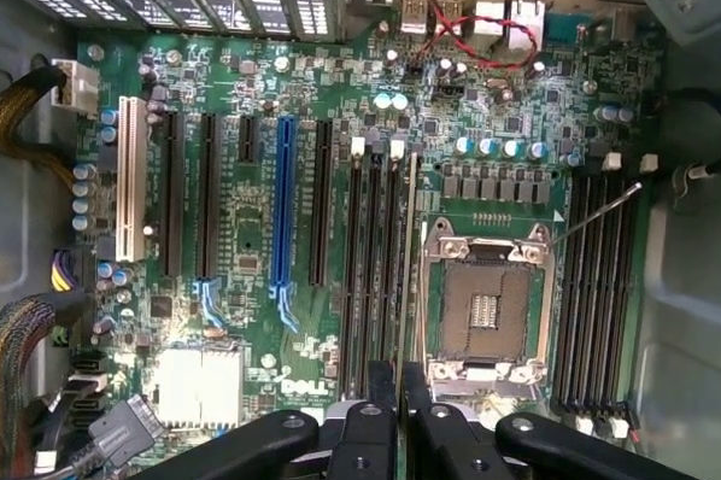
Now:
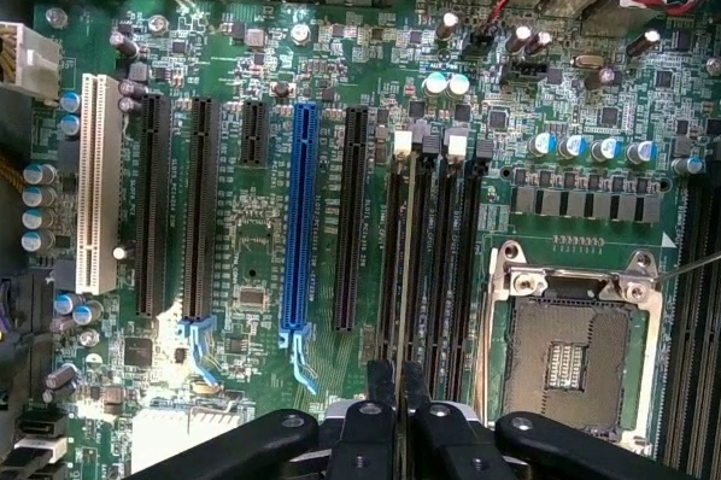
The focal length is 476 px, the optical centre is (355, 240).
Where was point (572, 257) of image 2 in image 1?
[487, 229]
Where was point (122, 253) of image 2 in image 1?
[150, 231]
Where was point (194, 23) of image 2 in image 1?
[201, 56]
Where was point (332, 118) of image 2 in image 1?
[306, 127]
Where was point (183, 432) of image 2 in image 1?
[198, 365]
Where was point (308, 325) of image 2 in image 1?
[290, 283]
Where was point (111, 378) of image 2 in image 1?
[140, 327]
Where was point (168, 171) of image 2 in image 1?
[182, 168]
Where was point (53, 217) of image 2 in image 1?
[94, 204]
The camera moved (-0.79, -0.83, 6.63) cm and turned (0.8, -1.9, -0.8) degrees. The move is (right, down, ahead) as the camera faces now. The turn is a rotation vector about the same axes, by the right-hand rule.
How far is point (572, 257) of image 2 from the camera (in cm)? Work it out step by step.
Match in image 1: (487, 229)
Lens distortion: small
With the camera's turn undone = (487, 229) rotated by (-0.8, 1.9, 0.8) degrees = (504, 238)
Parallax in x = 504 - 572 = -68 px
Pixels from centre = 504 - 355 = 149 px
Depth = (focal length * move right - pixels from centre * move ahead) / parallax = (476 * (-0.79) - 149 * 6.63) / (-68) = (-376.04 - 987.87) / (-68) = -1363.91 / (-68) = 20.1 cm
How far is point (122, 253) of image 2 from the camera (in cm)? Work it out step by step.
Match in image 1: (150, 231)
Lens distortion: small
With the camera's turn undone = (150, 231) rotated by (-0.8, 1.9, 0.8) degrees = (169, 235)
Parallax in x = 169 - 122 = 47 px
Pixels from centre = 169 - 355 = -186 px
Depth = (focal length * move right - pixels from centre * move ahead) / parallax = (476 * (-0.79) - (-186) * 6.63) / 47 = (-376.04 - (-1233.18)) / 47 = 857.14 / 47 = 18.2 cm
